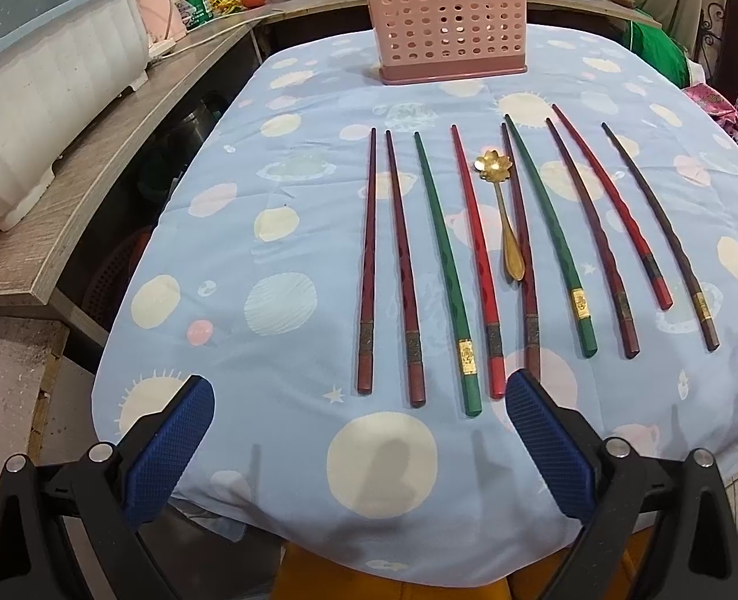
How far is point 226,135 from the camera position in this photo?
0.35m

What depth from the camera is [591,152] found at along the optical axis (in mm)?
243

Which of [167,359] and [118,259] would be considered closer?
[167,359]

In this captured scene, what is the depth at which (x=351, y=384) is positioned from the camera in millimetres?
182

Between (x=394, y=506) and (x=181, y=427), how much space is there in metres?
0.10

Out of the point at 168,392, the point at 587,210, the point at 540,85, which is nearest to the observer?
the point at 168,392

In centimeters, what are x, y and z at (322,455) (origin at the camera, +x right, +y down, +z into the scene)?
(-2.2, 7.7, 16.3)

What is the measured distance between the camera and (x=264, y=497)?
0.15 metres

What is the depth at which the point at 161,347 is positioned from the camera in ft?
0.69

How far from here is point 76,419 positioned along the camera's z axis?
0.820 ft

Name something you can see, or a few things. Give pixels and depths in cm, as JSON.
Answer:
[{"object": "green chopstick", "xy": [446, 271], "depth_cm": 20.6}, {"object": "dotted blue tablecloth", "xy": [298, 172], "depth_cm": 28.7}, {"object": "wooden counter", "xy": [65, 218], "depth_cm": 20.7}, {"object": "dark red chopstick", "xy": [368, 265], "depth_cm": 22.0}, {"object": "small gold flower-bowled spoon", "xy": [504, 218], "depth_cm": 22.5}, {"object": "pink perforated utensil holder", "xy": [443, 32], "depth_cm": 30.7}]

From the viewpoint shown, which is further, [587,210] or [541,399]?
[587,210]

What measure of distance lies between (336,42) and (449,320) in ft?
1.81

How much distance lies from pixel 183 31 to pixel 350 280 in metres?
0.82

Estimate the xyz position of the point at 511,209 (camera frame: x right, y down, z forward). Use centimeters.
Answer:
(10.0, -6.2, 23.0)

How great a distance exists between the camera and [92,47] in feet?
0.81

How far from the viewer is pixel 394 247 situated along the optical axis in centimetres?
22.7

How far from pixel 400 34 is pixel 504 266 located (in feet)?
0.95
